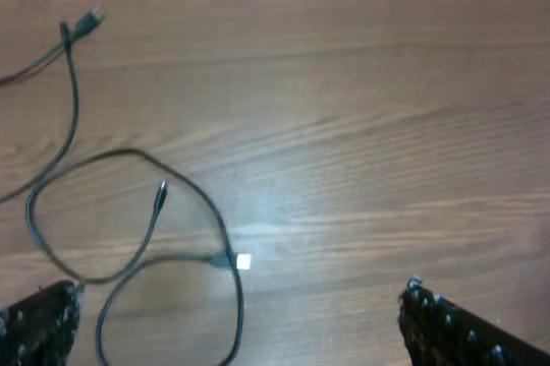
Query: How far back from the lens is the white-tipped plug seen at [242, 260] (cm)?
Result: 36.1 centimeters
